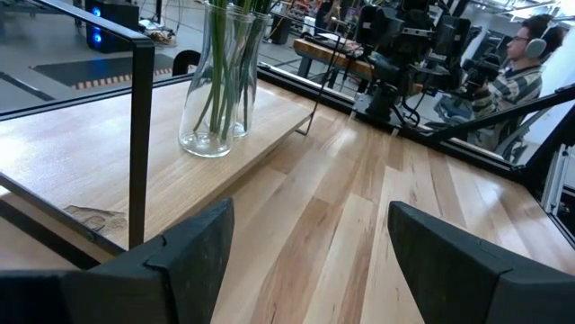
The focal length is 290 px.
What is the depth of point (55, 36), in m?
3.060
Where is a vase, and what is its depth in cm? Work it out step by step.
Position in the image: (212, 99)
Opposite edges: (193, 77), (236, 86)
Span in the image = √((236 - 193)² + (86 - 77)²) = 44 px
Actual span ≈ 4.4 cm
Depth = focal length · actual span / span in the image = 290 · 4.4 / 44 = 29.0 cm
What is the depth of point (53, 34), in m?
3.090
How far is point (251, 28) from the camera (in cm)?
30.2
